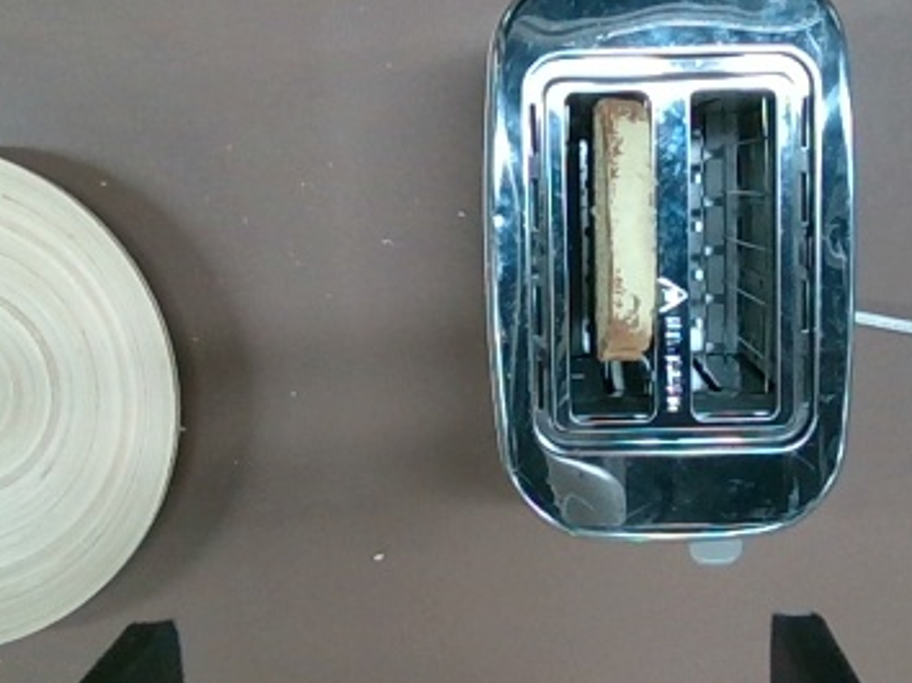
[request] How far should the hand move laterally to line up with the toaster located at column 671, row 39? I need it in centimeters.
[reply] It comes to 6.5 cm to the right.
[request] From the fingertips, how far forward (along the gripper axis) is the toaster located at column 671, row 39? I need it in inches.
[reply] 10.2 in.
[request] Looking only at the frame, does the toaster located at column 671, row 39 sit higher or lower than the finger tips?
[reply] The toaster located at column 671, row 39 is higher in the frame.
